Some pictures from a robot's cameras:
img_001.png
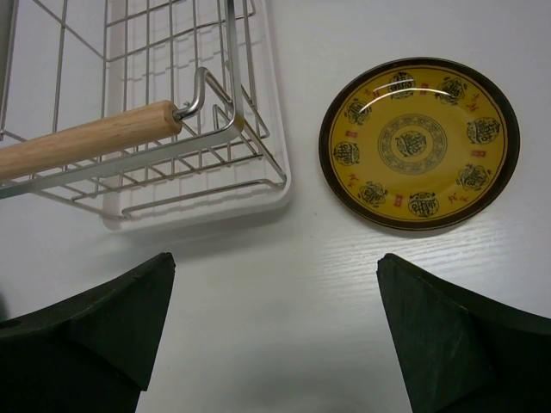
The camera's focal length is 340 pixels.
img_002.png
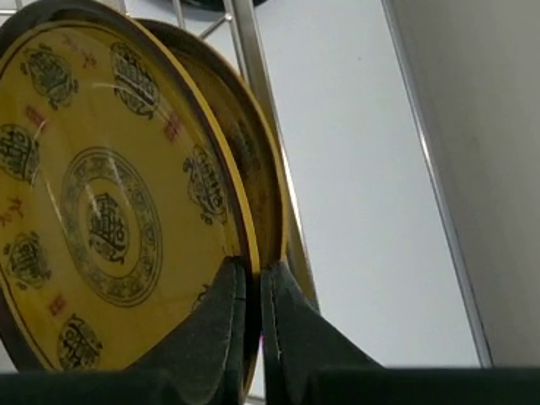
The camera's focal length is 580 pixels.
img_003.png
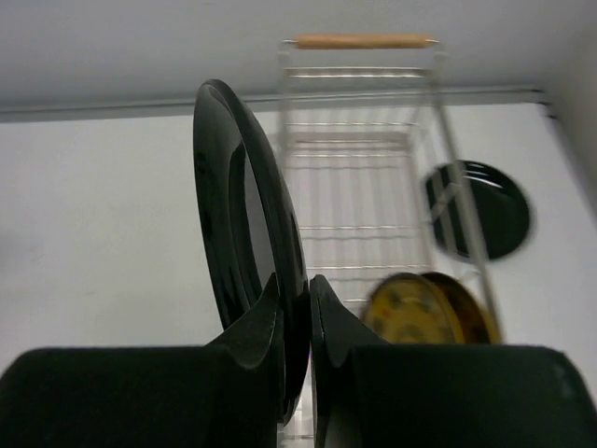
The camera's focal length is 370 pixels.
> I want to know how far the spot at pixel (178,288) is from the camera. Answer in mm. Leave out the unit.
440
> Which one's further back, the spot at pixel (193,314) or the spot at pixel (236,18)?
spot at pixel (236,18)
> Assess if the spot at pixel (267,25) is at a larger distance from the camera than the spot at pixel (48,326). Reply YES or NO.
YES
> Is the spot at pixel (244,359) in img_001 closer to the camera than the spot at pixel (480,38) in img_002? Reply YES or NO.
YES
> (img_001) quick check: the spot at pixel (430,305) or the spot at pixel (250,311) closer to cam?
spot at pixel (430,305)
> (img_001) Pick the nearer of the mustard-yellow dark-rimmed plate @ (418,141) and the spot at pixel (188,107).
spot at pixel (188,107)
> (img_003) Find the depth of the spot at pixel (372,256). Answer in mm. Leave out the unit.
457
